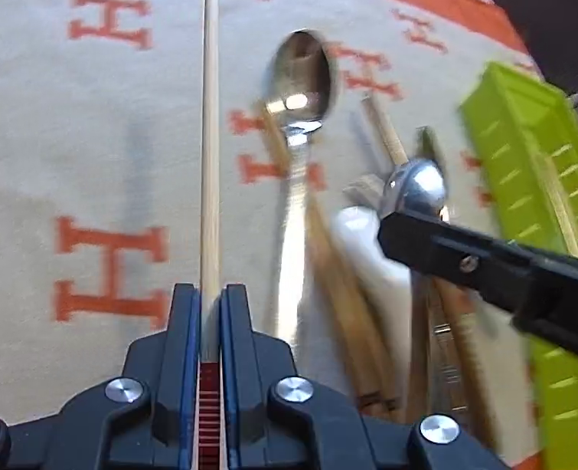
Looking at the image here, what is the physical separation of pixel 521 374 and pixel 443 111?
194 mm

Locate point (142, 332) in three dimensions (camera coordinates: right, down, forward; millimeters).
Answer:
(-56, 39, 177)

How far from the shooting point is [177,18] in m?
0.25

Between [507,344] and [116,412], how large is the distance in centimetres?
25.7

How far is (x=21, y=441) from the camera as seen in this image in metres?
0.07

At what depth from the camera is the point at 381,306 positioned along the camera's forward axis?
0.22m

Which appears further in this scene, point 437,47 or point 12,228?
point 437,47

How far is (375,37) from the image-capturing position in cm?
33.7

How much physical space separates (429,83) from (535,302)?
0.849 ft

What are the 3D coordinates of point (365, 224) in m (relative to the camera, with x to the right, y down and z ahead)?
(0.039, -0.005, 0.237)

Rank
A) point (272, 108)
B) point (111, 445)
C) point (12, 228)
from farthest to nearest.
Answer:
1. point (272, 108)
2. point (12, 228)
3. point (111, 445)

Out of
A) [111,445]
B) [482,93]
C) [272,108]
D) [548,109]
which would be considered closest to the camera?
[111,445]

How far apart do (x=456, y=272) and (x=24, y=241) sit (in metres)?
0.16

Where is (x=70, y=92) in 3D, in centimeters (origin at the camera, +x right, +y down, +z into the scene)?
(-10.4, -6.8, 20.2)

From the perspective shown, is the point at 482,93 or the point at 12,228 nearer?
the point at 12,228

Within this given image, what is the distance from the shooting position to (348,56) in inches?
12.15

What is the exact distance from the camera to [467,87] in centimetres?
36.9

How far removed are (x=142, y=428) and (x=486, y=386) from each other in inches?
8.92

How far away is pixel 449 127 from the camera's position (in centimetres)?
32.8

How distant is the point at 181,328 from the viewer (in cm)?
10.1

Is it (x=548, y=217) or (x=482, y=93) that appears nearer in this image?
(x=548, y=217)

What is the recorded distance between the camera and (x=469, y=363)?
233mm

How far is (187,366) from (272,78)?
20.3 cm
